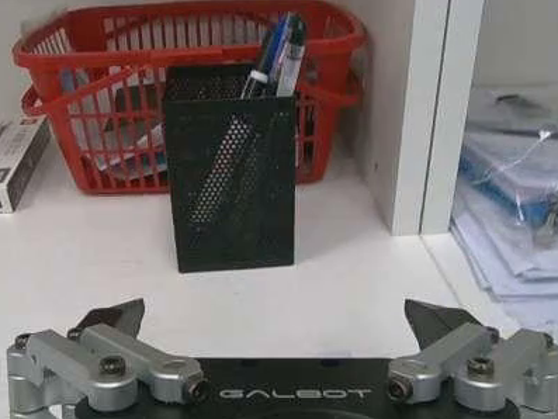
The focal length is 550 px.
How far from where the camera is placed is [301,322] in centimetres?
29.5

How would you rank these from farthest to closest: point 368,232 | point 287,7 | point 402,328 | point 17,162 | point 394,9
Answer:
point 287,7 → point 17,162 → point 368,232 → point 394,9 → point 402,328

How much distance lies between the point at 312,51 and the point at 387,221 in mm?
123

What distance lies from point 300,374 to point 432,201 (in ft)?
0.798

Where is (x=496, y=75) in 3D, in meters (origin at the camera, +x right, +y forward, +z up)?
(0.220, 0.562, 0.137)

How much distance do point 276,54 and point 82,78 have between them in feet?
0.473

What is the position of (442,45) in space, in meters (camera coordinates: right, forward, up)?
(0.090, 0.303, 0.090)

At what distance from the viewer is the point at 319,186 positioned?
42.1cm

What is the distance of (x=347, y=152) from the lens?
1.545 feet

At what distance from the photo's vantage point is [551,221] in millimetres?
330

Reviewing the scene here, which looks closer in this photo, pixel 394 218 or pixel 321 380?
pixel 321 380

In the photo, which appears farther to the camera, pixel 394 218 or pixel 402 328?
pixel 394 218

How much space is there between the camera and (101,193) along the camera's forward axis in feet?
1.351

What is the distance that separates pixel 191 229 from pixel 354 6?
230 millimetres

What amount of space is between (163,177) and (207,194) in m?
0.117

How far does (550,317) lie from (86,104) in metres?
0.306

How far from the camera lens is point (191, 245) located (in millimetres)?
323

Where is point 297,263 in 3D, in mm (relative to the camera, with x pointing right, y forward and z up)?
(11, 339, -33)

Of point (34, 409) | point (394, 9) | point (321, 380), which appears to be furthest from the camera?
point (394, 9)

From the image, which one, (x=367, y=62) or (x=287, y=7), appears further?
(x=287, y=7)

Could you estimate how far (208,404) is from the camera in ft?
0.387

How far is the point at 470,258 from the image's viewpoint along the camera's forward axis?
1.106 feet

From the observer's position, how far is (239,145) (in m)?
0.294
